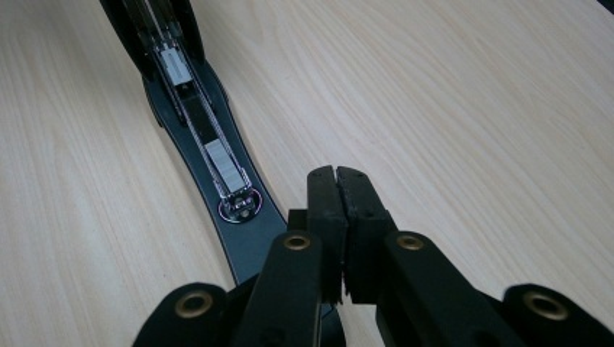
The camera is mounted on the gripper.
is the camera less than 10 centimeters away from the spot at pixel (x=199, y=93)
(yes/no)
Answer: no
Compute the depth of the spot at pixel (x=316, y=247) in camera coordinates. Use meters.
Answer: Close to 0.071 meters.
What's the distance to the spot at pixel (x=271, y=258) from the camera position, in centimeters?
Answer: It's roughly 6.7 centimeters from the lens.
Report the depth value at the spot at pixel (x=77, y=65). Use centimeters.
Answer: Estimated at 24.5 centimeters.
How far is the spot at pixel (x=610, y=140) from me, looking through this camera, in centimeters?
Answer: Approximately 27.5 centimeters.
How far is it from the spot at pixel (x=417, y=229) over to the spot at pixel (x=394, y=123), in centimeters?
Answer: ~8.7 centimeters
